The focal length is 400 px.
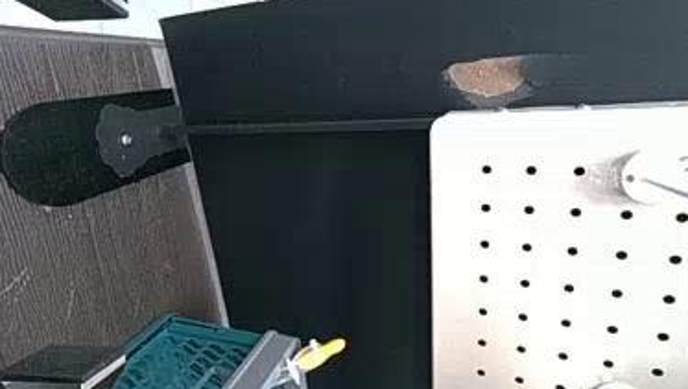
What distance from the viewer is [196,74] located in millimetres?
385

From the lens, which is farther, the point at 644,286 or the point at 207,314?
the point at 207,314

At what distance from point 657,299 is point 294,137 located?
0.991 feet

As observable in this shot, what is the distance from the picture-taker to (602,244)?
27.5 cm

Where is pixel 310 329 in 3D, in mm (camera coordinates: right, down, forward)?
(-38, 151, 451)

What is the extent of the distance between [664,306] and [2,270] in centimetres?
45.1

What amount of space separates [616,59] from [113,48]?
398mm

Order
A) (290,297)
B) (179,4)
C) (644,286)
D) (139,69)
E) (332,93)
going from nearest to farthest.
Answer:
1. (644,286)
2. (332,93)
3. (139,69)
4. (290,297)
5. (179,4)

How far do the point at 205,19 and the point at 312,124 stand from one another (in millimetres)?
148

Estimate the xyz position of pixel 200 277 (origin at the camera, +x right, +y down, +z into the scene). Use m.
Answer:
(-0.167, 0.096, 0.458)

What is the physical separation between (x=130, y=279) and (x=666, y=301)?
42.8 cm

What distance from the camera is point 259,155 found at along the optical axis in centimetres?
39.6

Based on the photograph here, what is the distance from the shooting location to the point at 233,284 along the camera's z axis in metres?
0.48

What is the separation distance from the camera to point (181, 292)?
0.43 meters

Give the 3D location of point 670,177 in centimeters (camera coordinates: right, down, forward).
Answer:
(19.6, -1.0, 24.4)

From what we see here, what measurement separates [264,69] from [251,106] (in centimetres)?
3.9

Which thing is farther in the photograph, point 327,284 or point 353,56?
point 327,284

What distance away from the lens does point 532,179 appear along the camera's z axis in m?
0.28

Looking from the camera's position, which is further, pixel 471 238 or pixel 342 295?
pixel 342 295

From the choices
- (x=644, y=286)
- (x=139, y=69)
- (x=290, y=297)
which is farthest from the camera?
(x=290, y=297)

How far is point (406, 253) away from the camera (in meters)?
0.37

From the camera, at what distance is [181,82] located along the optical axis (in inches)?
15.55

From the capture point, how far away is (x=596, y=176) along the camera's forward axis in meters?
0.26
